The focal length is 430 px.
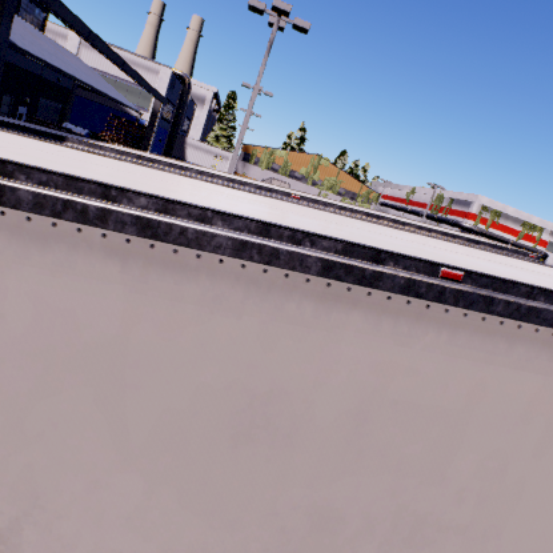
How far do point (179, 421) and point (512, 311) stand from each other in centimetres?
204

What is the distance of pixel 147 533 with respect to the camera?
266cm

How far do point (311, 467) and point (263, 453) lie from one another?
32 centimetres

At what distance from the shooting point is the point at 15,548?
102 inches

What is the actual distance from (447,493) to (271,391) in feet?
4.60

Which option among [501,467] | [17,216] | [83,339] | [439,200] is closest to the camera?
[17,216]

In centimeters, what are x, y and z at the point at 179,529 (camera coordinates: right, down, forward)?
(-60, 155, 267)

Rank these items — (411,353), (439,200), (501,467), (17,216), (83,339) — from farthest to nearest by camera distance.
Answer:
1. (439,200)
2. (501,467)
3. (411,353)
4. (83,339)
5. (17,216)

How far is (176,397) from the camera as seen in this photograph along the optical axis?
244 centimetres

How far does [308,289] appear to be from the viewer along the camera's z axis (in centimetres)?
235

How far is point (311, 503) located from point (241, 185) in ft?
17.5

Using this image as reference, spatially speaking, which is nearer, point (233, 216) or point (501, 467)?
point (233, 216)

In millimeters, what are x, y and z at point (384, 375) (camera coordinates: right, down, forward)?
(640, 580, 2530)

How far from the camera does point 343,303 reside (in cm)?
239

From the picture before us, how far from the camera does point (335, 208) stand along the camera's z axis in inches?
288

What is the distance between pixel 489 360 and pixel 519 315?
32 centimetres

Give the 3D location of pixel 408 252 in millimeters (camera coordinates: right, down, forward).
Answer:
(855, -159, 2746)

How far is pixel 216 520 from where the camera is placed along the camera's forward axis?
8.79 feet

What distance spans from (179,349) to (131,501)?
1.01 metres

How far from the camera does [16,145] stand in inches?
125

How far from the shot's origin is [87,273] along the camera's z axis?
7.27ft

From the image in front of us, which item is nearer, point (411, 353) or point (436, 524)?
point (411, 353)

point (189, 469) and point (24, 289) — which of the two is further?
point (189, 469)
